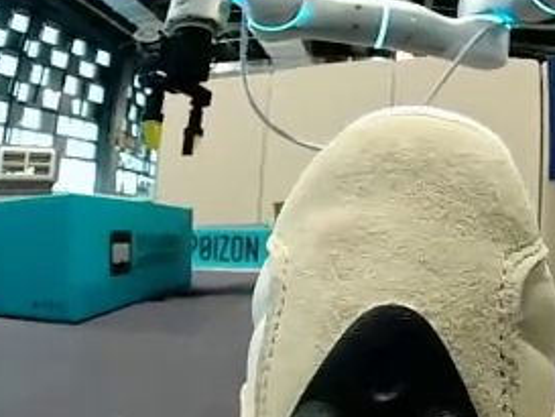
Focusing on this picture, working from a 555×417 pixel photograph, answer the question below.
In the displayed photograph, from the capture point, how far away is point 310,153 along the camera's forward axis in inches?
98.94

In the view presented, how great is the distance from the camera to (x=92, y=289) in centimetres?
47.2

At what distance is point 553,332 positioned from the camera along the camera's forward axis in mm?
66

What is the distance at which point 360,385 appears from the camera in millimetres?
55

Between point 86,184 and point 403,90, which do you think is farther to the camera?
point 86,184

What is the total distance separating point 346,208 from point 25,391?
0.270 meters

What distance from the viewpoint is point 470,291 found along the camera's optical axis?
60 millimetres

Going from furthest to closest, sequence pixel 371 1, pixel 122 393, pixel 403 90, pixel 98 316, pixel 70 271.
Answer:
pixel 403 90 > pixel 371 1 > pixel 98 316 > pixel 70 271 > pixel 122 393

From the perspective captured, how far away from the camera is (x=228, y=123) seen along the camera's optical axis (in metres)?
2.723

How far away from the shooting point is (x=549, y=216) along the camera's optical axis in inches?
74.19

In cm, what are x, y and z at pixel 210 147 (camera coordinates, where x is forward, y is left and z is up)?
(276.5, 44.3, 40.1)

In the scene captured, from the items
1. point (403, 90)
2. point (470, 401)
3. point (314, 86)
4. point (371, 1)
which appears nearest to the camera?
point (470, 401)

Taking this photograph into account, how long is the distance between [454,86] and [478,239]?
2.323 meters

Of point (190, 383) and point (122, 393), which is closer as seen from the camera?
point (122, 393)

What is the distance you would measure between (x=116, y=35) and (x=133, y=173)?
2.607 meters

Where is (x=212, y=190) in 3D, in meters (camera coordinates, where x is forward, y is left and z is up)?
(2.746, 0.418, 0.125)

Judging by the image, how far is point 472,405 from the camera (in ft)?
0.173

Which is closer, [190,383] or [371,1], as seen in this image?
[190,383]

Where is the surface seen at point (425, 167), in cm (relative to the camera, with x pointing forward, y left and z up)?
(6.9, -2.4, 0.7)

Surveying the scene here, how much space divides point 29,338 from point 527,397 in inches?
17.19

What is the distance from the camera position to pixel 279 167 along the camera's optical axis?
2591mm

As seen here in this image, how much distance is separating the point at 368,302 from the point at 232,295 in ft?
2.027

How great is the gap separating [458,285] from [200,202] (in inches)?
108.96
